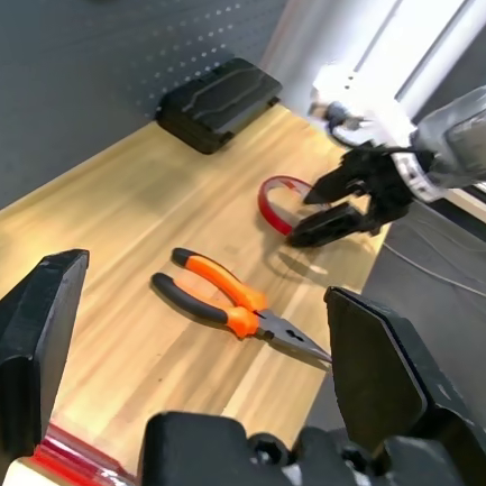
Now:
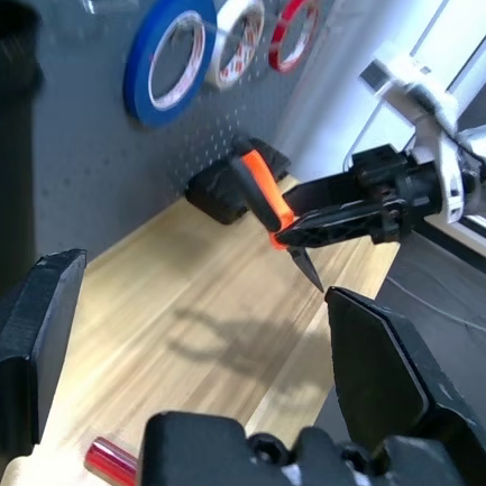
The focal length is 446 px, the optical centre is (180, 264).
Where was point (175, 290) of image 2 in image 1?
[143, 227]
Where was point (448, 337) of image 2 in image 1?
[435, 297]
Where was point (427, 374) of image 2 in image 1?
on the gripper
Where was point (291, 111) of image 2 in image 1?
[281, 31]
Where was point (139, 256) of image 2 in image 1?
[98, 187]
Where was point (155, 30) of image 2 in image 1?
out of view
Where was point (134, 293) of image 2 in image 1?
[90, 231]
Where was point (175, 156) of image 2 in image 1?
[141, 54]
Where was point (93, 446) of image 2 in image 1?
hidden
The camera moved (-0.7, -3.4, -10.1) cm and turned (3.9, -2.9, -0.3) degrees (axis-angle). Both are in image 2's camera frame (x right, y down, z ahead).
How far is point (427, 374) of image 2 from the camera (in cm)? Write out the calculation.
In image 1: it moves with the camera, so can't triangulate
Estimated depth: about 8.5 cm
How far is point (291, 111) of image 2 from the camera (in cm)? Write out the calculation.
In image 1: (281, 31)
Lens distortion: small
With the camera's turn undone = (281, 31) rotated by (-3.9, 2.9, 0.3) degrees = (302, 66)
Disparity in y = 66 - 111 = -45 px
Pixels from centre = 66 - 264 = -198 px
Depth = (focal length * move down - pixels from centre * move ahead) / disparity = (446 * (-3.4) - (-198) * (-10.1)) / (-45) = (-1516.4 - 1999.8) / (-45) = -3516.2 / (-45) = 78.1 cm
